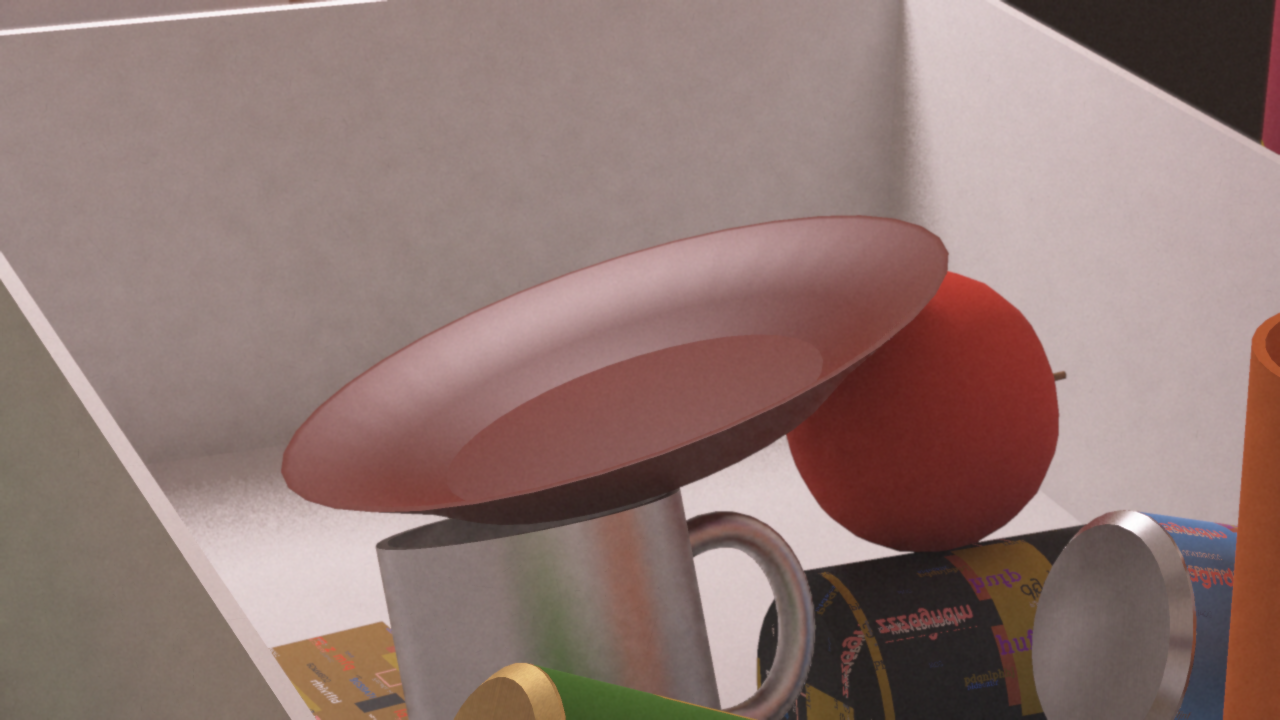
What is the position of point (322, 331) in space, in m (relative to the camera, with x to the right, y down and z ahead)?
(-0.117, -0.010, 1.222)

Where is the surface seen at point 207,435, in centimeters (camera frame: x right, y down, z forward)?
(-15.9, 2.8, 121.9)

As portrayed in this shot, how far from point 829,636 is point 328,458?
0.493 feet

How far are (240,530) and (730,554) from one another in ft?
0.56

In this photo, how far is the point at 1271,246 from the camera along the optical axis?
104.7cm

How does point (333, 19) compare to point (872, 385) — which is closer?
point (872, 385)

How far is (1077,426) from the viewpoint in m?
1.18

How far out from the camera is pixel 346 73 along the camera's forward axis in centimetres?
118.8

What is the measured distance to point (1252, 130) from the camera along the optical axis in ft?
10.00

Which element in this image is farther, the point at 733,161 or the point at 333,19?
the point at 733,161

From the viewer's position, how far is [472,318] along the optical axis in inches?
39.10

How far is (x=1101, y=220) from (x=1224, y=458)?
0.10 meters

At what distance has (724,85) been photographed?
125.0 centimetres

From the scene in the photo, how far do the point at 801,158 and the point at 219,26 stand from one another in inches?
9.45

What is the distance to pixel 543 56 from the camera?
47.89 inches

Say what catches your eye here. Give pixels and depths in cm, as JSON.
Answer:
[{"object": "plate", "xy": [618, 374], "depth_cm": 95.9}]

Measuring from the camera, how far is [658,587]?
0.84 meters

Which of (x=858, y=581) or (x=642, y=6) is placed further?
(x=642, y=6)
